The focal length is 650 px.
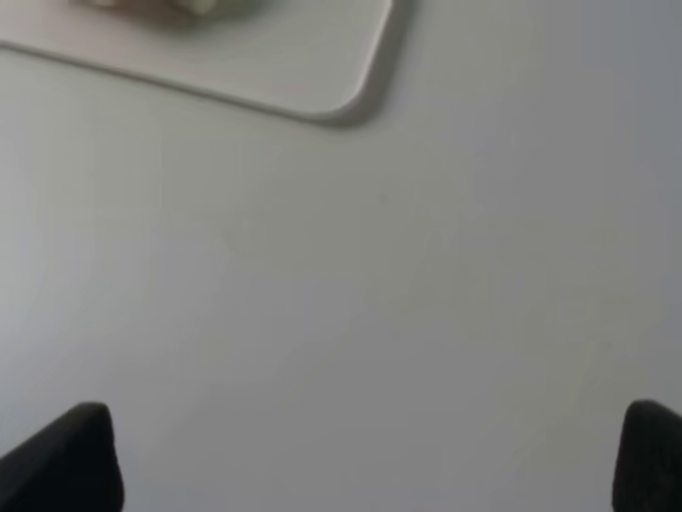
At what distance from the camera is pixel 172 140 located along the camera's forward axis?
0.446 meters

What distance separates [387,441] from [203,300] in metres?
0.140

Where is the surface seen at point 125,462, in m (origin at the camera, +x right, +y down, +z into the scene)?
(-0.122, 0.114, 0.368)

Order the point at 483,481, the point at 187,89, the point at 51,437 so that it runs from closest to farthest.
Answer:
the point at 51,437 → the point at 483,481 → the point at 187,89

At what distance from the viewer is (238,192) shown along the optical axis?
430 mm

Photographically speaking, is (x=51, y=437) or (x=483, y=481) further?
(x=483, y=481)

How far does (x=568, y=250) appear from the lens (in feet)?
1.346

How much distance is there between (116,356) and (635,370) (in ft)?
1.002

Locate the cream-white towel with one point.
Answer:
(194,4)

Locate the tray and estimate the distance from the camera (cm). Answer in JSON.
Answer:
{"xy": [321, 81], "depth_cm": 46.4}

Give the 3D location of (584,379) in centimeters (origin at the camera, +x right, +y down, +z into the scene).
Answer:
(14.0, 7.0, 38.0)

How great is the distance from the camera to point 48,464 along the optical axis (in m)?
0.102

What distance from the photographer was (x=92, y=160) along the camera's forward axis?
0.441 meters

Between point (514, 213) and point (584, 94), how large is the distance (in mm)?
107

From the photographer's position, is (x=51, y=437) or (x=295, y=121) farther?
(x=295, y=121)

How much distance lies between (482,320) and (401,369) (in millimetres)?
58

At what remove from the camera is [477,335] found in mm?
391

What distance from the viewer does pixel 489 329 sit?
39.2cm

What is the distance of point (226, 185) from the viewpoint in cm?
43.2
